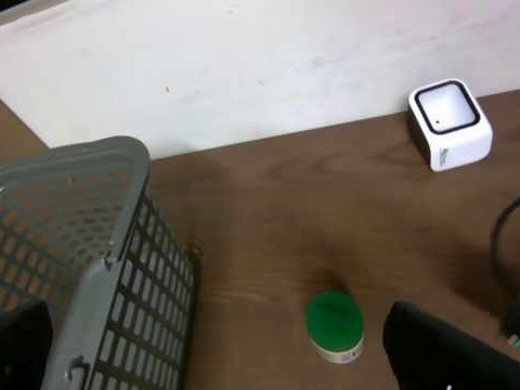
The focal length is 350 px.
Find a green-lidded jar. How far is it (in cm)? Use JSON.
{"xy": [334, 315], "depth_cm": 41.5}
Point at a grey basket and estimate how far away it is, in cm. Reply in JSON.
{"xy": [54, 234], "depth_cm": 57.8}
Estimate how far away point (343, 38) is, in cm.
56.1
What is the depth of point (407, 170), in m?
0.583
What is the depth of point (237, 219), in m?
0.644
